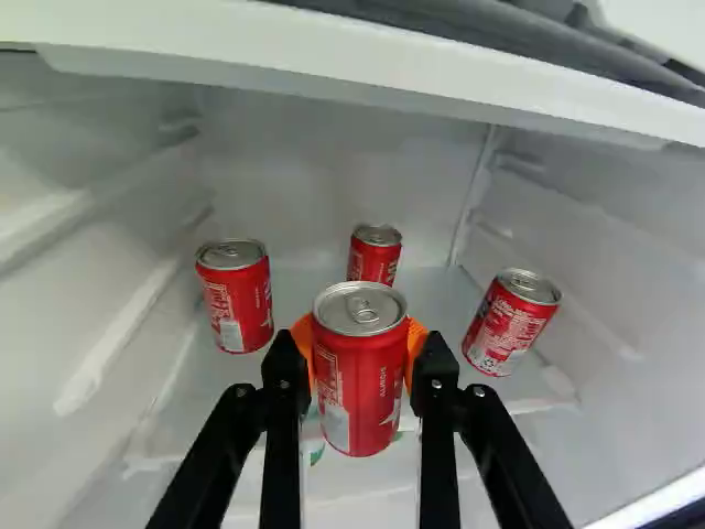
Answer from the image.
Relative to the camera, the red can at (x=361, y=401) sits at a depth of 0.14 meters.
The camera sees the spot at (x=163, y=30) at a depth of 0.07 meters.
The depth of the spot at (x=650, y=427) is 0.20 meters.
